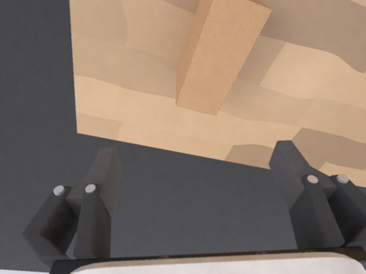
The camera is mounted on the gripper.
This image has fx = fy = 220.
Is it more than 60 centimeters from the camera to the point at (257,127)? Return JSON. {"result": false}
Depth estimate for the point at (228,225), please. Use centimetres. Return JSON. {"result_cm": 232.9}
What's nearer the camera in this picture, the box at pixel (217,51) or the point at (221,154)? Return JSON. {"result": "box at pixel (217,51)"}
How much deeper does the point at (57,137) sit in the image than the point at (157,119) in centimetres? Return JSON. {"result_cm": 109.5}
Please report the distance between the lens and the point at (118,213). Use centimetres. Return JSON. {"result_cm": 211.6}
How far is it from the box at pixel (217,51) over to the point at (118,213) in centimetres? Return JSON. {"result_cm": 220.2}
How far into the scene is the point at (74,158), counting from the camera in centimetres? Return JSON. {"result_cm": 156.4}
